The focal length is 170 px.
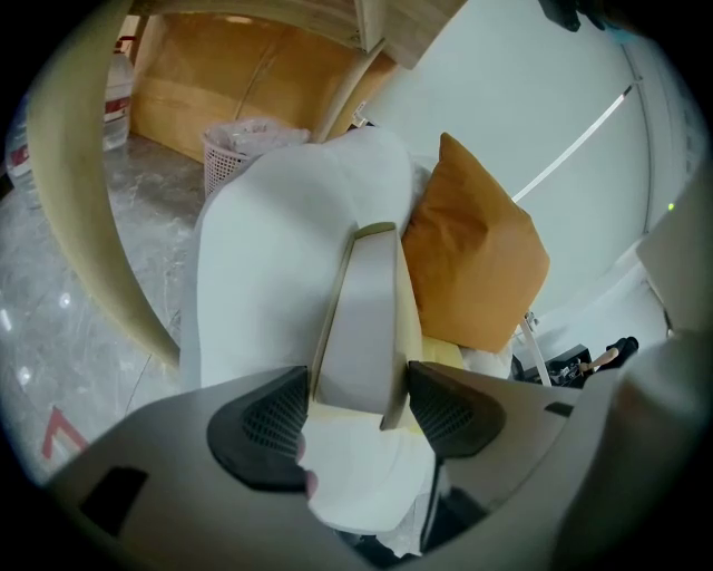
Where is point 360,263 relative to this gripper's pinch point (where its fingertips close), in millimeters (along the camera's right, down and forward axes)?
(-6, -68, 9)

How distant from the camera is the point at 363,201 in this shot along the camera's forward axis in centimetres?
20.1

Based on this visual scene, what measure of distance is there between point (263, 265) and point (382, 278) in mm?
77

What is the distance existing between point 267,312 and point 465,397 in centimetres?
11.0

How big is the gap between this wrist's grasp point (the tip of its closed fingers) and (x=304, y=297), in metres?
0.063

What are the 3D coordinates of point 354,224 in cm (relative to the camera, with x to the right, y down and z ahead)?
(-0.3, -6.0, 16.6)

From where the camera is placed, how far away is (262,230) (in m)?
0.099

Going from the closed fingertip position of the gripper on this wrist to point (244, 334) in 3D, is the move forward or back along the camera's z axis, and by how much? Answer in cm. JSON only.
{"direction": "back", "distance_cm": 2.2}

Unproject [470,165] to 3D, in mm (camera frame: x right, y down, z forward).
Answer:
(198, -208, 227)

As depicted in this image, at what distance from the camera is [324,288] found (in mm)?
128

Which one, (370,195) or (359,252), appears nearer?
(359,252)

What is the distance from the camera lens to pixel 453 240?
0.812 ft

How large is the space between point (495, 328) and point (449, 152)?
0.419m

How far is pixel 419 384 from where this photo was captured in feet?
0.243

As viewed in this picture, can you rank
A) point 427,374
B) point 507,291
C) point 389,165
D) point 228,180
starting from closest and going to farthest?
point 427,374 → point 228,180 → point 389,165 → point 507,291

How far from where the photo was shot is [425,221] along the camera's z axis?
10.88 inches

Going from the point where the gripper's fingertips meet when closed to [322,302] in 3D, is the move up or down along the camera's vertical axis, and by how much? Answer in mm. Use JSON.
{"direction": "up", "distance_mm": 39}

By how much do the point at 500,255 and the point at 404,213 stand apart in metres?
0.191

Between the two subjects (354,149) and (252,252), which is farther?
(354,149)

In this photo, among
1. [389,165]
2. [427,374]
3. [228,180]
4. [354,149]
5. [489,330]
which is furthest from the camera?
[489,330]

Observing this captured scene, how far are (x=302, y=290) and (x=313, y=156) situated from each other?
0.134 meters

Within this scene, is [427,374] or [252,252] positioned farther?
[252,252]

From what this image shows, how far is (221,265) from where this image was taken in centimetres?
8.4

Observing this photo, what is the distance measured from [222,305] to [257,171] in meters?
0.097

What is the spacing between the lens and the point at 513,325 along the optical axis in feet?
1.292

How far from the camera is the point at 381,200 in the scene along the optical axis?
0.230 meters

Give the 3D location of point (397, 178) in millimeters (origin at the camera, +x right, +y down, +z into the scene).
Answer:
(65, -173, 248)
